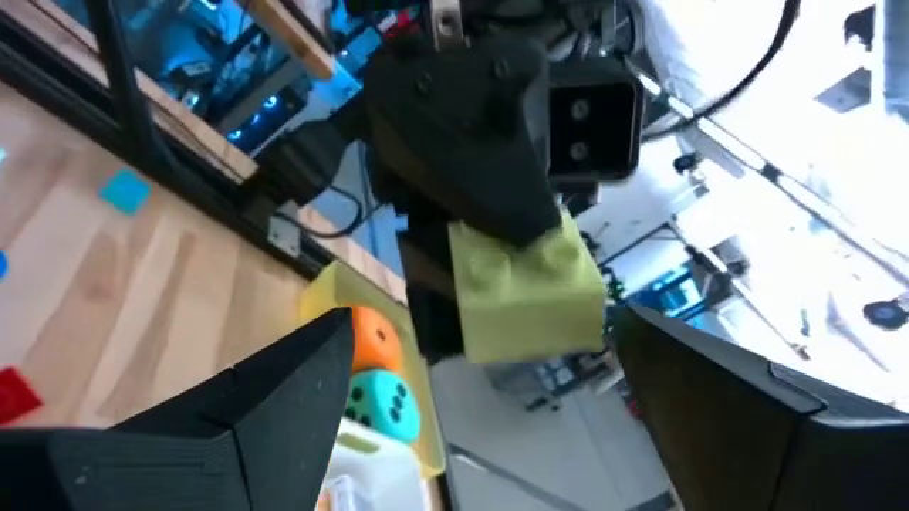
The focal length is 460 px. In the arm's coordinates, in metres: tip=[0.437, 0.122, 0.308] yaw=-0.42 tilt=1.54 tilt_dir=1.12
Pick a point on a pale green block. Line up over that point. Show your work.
Pale green block: pixel (531, 290)
Spot straight below the gripper: (497, 332)
Gap right in the image ≈ -0.007 m, ignoring height (the point only appears right of the landing spot because of the viewpoint)
Gap up in the image ≈ -0.008 m, ignoring height (the point only appears above the landing spot because of the viewpoint)
Image right, in the arm's axes = (cos(yaw), sin(yaw)) = (cos(-0.42), sin(-0.42)) = (0.913, -0.408)
Image up, in the arm's axes = (-sin(yaw), cos(yaw)) = (0.408, 0.913)
Move = gap right × image right + gap up × image up = -0.007 × (0.913, -0.408) + (-0.008) × (0.408, 0.913) = (-0.010, -0.004) m
New position = tip + move = (0.437, 0.122) + (-0.010, -0.004) = (0.427, 0.118) m
Distance to move = √((-0.010)² + (-0.004)²) = 0.011 m
Lined up already (within 0.02 m)? 0.011 < 0.02, so yes
